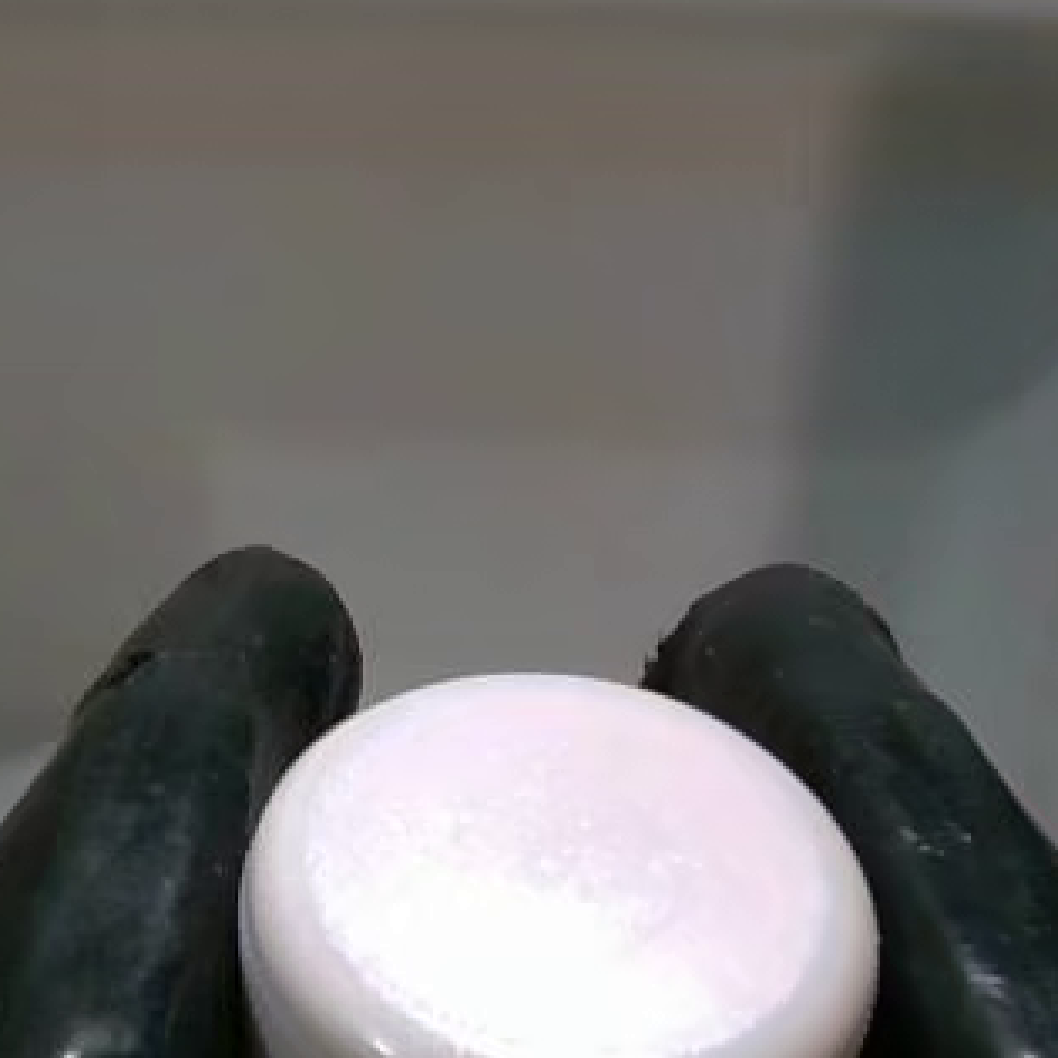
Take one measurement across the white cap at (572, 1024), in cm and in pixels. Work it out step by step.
Physical span ≈ 2.6 cm
Edges: (256, 1024), (864, 1024)
Span in the image = 864 − 256 = 608 px
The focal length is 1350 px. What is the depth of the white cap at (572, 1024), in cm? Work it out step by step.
Distance = focal length × physical span / span in the image = 1350 × 2.6 / 608 = 5.8 cm
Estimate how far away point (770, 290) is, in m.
0.317
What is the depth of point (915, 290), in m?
0.312
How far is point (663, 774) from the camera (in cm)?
6.6
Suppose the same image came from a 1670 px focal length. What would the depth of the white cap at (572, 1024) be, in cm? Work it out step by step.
Distance = focal length × physical span / span in the image = 1670 × 2.6 / 608 = 7.1 cm
